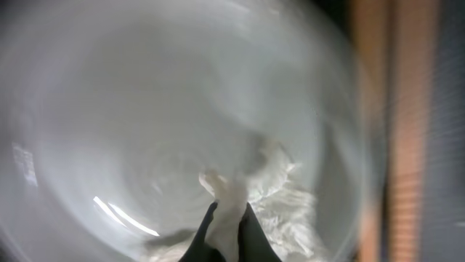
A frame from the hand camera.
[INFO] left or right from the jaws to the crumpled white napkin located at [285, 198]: right
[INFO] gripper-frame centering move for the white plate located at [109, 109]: left by 6.2 centimeters, up by 2.9 centimeters
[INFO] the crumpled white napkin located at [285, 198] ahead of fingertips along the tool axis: 3.1 centimeters
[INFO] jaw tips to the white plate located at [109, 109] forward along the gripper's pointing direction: 4.2 centimeters
